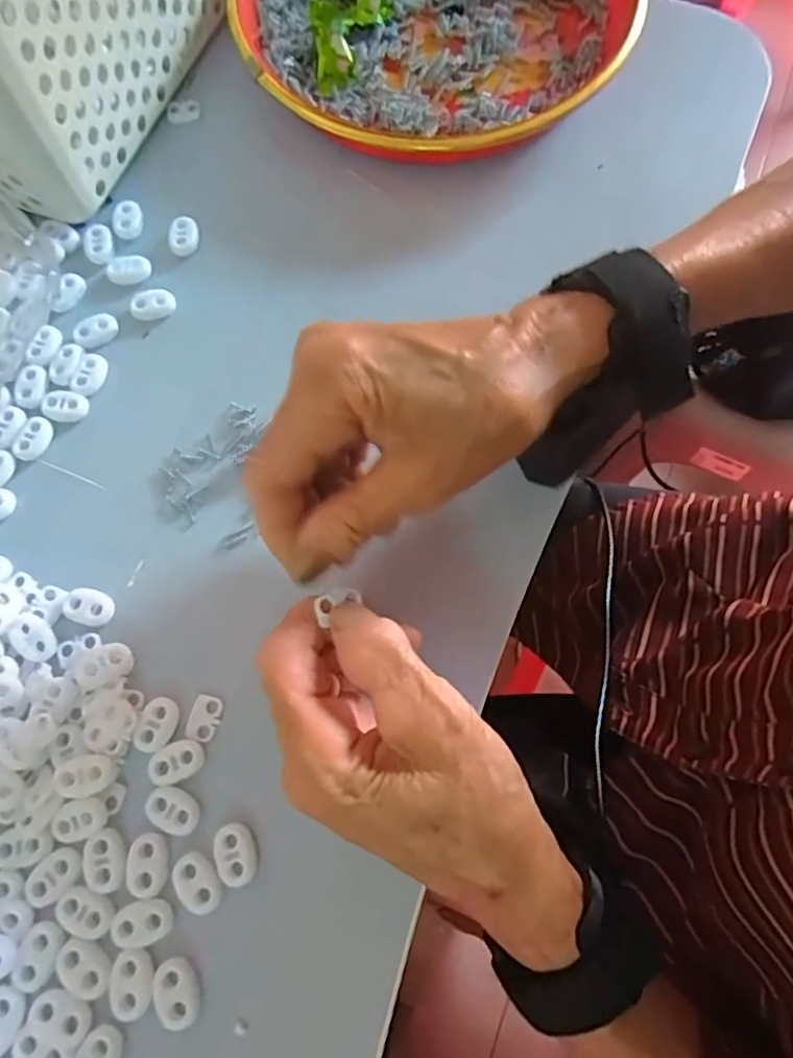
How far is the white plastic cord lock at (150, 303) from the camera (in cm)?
32.2
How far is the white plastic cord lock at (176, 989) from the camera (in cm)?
22.7
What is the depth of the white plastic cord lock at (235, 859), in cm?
24.0
